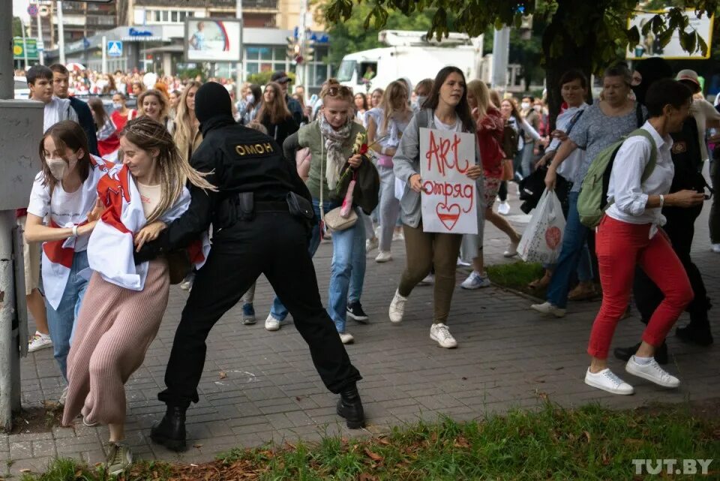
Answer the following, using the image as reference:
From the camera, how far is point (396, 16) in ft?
152

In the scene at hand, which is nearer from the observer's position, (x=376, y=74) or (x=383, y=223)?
(x=383, y=223)

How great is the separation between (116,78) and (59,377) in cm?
3109

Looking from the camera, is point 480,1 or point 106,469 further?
point 480,1

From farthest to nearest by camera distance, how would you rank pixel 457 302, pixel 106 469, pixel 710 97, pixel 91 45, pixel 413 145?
pixel 91 45
pixel 710 97
pixel 457 302
pixel 413 145
pixel 106 469

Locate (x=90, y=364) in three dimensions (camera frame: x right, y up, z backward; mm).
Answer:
(-1271, -583, -4328)

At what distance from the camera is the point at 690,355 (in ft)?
21.6

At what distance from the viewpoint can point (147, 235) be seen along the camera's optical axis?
4.49 m

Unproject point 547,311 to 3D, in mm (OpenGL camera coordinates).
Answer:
(1568, -595, -7664)

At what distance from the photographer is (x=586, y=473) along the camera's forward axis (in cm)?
441

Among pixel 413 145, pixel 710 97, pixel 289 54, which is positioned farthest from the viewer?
pixel 289 54

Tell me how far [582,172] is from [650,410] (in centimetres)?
251

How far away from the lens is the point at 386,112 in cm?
990

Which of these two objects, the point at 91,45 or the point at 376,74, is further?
the point at 91,45

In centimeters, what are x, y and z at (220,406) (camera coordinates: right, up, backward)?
(-83, -98, -543)

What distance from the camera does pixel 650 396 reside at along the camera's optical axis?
18.7ft

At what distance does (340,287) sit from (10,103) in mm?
2833

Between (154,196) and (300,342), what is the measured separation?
2.47 m

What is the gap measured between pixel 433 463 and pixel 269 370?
1.92 metres

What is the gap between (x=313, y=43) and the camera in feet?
183

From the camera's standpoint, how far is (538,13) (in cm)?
925

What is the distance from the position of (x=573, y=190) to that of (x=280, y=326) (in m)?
2.63

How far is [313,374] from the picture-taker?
6.04 m
